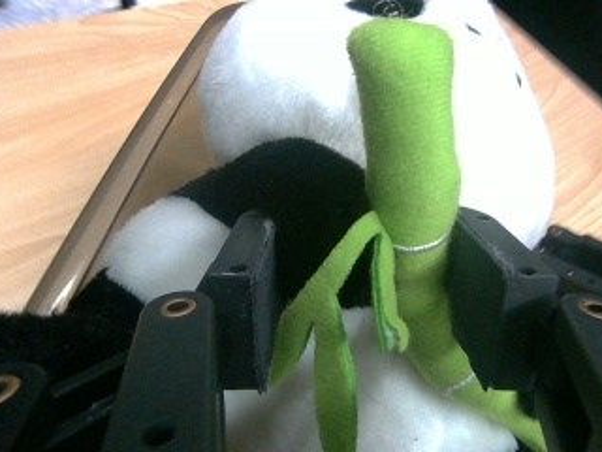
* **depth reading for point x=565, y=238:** 21.2cm
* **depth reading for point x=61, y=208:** 27.0cm
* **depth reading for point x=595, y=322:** 6.2cm
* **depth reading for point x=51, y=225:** 26.3cm
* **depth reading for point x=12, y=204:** 26.5cm
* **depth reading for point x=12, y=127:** 29.2cm
